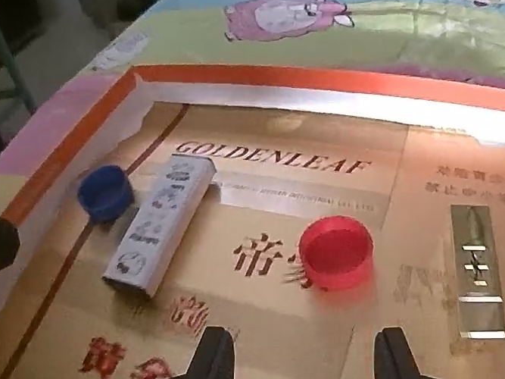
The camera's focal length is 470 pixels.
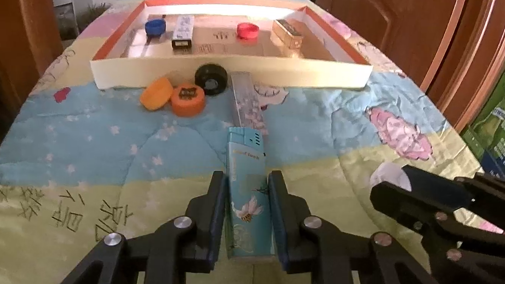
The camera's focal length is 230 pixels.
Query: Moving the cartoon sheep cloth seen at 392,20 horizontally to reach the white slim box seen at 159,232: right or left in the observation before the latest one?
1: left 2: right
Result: 1
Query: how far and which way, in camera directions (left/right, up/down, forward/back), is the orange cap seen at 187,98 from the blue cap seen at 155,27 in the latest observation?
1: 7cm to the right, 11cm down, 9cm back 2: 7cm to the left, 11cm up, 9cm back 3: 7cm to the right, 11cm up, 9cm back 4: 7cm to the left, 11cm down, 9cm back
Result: 1
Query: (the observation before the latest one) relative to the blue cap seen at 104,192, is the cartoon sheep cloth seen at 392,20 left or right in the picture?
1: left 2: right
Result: 2
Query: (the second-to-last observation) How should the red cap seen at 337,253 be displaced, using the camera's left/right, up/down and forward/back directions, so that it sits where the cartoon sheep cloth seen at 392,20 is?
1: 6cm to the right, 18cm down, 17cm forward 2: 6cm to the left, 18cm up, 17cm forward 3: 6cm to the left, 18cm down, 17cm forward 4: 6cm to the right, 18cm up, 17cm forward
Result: 4
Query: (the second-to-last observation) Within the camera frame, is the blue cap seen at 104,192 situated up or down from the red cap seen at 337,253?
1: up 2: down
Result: 1
